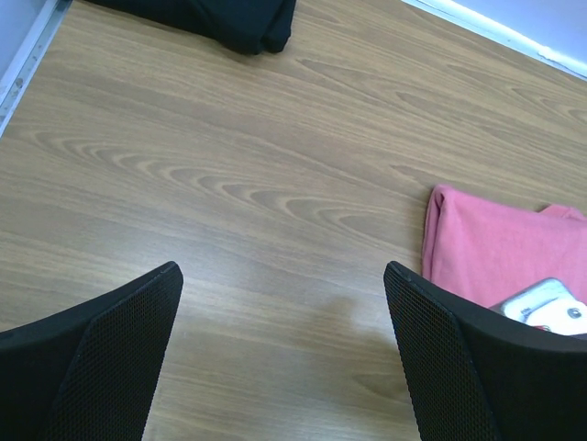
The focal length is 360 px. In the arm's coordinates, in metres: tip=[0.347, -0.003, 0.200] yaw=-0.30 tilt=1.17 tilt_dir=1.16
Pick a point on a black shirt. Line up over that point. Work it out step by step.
Black shirt: pixel (211, 16)
Going straight down, the gripper lands at: (238, 301)
Error right in the picture ~ -0.040 m
Error up in the picture ~ 0.263 m
Picture right, in the arm's axes = (cos(yaw), sin(yaw)) = (cos(-0.30), sin(-0.30)) = (0.955, -0.296)
Picture up, in the arm's axes = (-sin(yaw), cos(yaw)) = (0.296, 0.955)
Move = error right * picture right + error up * picture up = -0.040 * (0.955, -0.296) + 0.263 * (0.296, 0.955) = (0.040, 0.263) m
Target = tip + move = (0.347, -0.003) + (0.040, 0.263) = (0.387, 0.260) m
Length of the move = sqrt(0.040**2 + 0.263**2) = 0.266 m
Lined up before the move (within 0.02 m)? 0.266 >= 0.02, so no
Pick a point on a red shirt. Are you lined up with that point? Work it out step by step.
Red shirt: pixel (495, 254)
Going straight down, the gripper lands at: (238, 301)
Error right in the picture ~ 0.262 m
Error up in the picture ~ 0.050 m
Picture right, in the arm's axes = (cos(yaw), sin(yaw)) = (cos(-0.30), sin(-0.30)) = (0.955, -0.296)
Picture up, in the arm's axes = (-sin(yaw), cos(yaw)) = (0.296, 0.955)
Move = error right * picture right + error up * picture up = 0.262 * (0.955, -0.296) + 0.050 * (0.296, 0.955) = (0.265, -0.030) m
Target = tip + move = (0.347, -0.003) + (0.265, -0.030) = (0.612, -0.033) m
Length of the move = sqrt(0.265**2 + (-0.030)**2) = 0.267 m
Lined up (within 0.02 m)? 0.267 >= 0.02, so no
